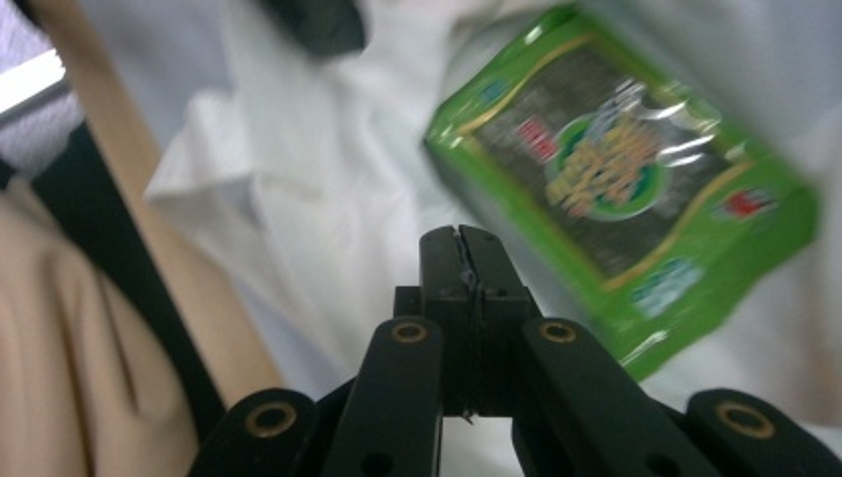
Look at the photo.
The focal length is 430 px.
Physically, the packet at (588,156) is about 6 in in length.
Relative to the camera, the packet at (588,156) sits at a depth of 7 in.
